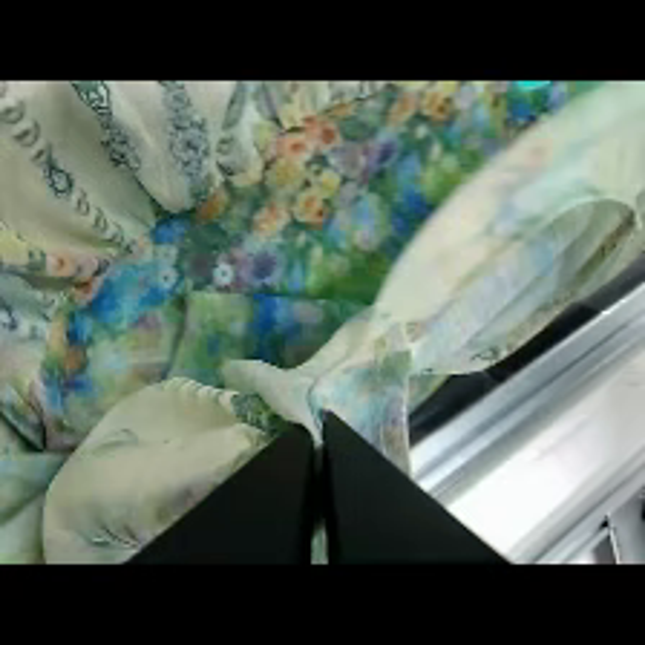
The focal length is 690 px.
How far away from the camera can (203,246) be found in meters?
0.308

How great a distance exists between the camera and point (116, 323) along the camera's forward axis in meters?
0.289

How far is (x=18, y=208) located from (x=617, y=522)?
0.445 meters

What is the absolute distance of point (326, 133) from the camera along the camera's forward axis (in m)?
0.331

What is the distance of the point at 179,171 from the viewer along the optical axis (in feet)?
0.931

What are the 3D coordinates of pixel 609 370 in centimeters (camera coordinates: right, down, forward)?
(21.8, 2.6, 49.0)

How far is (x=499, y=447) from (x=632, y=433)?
0.132 meters

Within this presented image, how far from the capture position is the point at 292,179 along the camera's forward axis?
1.063ft

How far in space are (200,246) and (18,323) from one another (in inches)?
3.34

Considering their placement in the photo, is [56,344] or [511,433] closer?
[56,344]

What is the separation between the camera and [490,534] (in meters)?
0.448

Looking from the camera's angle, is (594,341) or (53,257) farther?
(594,341)

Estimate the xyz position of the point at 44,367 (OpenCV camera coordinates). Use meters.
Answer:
(-0.099, 0.013, 0.268)

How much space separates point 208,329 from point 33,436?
84 millimetres

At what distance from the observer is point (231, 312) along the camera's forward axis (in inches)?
12.07

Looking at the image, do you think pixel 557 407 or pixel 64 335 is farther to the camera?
pixel 557 407

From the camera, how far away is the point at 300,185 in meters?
0.326

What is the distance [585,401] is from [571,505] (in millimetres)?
73

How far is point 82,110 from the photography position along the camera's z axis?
0.836 feet

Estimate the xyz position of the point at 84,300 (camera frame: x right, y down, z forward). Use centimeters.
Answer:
(-8.8, -1.3, 28.4)

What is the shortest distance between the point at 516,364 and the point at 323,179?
199 mm
